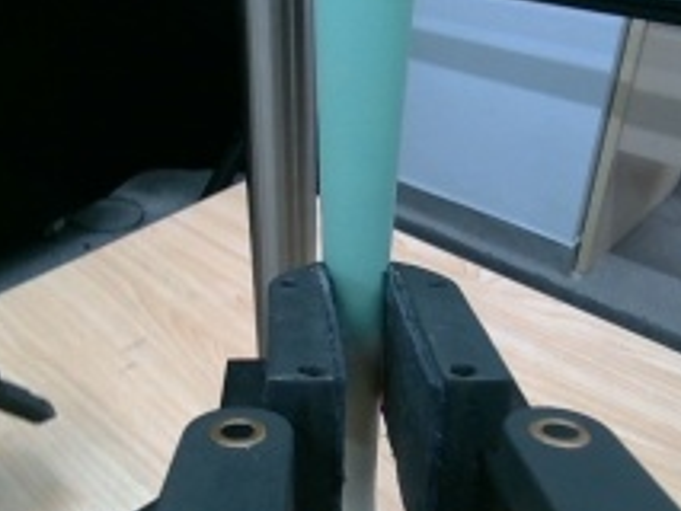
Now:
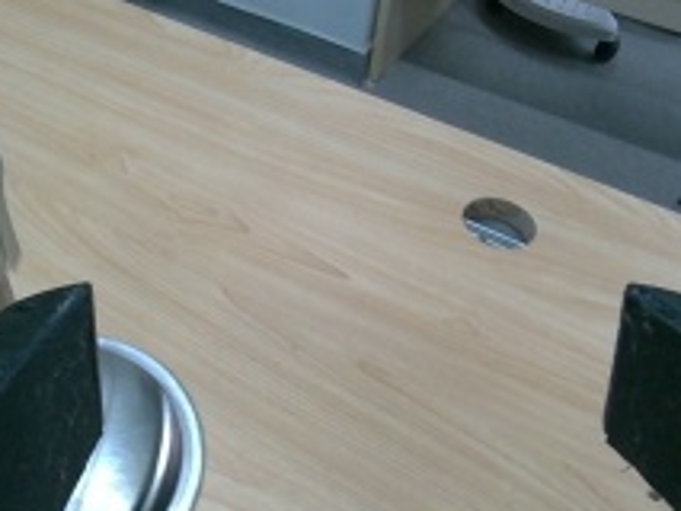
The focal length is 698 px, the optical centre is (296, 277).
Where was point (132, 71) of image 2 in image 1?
hidden
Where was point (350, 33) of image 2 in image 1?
[558, 227]
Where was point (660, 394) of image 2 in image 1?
on the gripper
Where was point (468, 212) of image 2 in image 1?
out of view
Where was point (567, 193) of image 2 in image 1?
out of view
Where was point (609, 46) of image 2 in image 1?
out of view
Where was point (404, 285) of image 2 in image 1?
out of view
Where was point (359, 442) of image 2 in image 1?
out of view
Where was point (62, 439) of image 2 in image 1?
on the gripper
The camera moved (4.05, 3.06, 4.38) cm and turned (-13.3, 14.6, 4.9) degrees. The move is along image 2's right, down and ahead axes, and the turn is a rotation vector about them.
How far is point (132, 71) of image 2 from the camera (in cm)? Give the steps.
Match in image 1: hidden, so can't triangulate
Depth: about 56.1 cm
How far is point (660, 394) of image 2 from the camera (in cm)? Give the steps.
Match in image 1: it moves with the camera, so can't triangulate
Depth: about 8.5 cm
